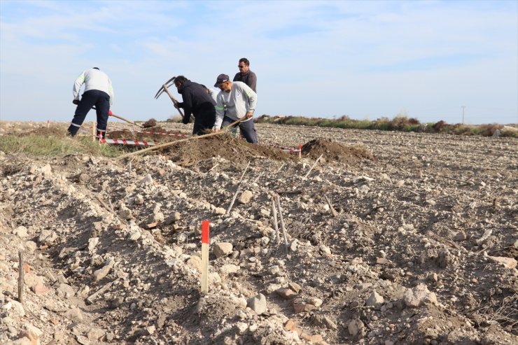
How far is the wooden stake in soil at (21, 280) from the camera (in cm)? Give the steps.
Opposite edges: (21, 251), (20, 302)
Real size ≈ 32.2 cm
Apparent size = √((21 - 20)² + (302 - 251)²) = 51 px
Focal length ≈ 630 px
Distance from the camera = focal length × real size / apparent size = 630 × 32.2 / 51 = 397.8 cm
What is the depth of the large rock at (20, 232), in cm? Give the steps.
Opposite edges: (12, 231), (27, 231)
Real size ≈ 14.0 cm
Apparent size = 27 - 12 = 15 px
Distance from the camera = focal length × real size / apparent size = 630 × 14.0 / 15 = 588.0 cm
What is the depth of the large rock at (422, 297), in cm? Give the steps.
Opposite edges: (403, 298), (436, 295)
Real size ≈ 21.8 cm
Apparent size = √((436 - 403)² + (298 - 295)²) = 33 px
Distance from the camera = focal length × real size / apparent size = 630 × 21.8 / 33 = 416.2 cm
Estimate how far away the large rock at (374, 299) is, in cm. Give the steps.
Opposite edges: (378, 293), (367, 306)
Real size ≈ 11.6 cm
Apparent size = √((378 - 367)² + (306 - 293)²) = 17 px
Distance from the camera = focal length × real size / apparent size = 630 × 11.6 / 17 = 429.9 cm
